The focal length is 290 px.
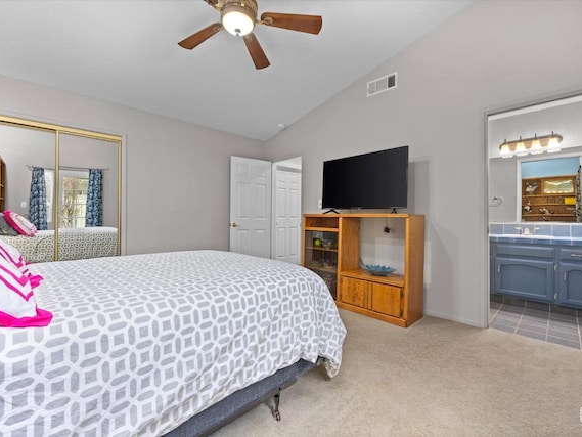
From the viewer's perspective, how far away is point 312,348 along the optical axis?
5.40 feet

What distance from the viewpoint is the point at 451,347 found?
2426 millimetres

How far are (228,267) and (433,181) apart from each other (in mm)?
2510

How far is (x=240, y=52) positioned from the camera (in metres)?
3.16

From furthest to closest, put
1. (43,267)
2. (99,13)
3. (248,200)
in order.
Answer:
(248,200) → (99,13) → (43,267)

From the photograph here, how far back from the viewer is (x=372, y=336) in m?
2.65

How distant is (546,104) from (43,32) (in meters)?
4.52

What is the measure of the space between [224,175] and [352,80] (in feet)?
7.73

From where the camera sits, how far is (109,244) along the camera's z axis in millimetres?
3594

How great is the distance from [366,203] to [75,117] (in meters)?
3.54

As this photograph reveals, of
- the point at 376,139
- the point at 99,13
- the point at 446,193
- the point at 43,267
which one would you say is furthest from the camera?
the point at 376,139

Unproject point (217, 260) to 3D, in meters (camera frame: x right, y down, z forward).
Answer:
(-0.54, 0.31, 2.11)

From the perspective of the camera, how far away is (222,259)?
7.07ft

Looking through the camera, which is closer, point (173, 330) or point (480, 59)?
point (173, 330)

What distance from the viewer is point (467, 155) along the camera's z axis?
2.94m

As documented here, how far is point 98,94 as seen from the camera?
3.41 m

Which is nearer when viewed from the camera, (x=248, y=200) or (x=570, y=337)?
(x=570, y=337)

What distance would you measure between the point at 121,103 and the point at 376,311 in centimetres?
395

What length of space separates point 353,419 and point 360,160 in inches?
107

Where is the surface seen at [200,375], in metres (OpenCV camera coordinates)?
(-0.37, 0.64, 1.18)

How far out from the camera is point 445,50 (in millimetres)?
3101

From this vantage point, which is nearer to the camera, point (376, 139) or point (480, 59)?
point (480, 59)

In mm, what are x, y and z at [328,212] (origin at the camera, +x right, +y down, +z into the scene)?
(523, -84, 3976)
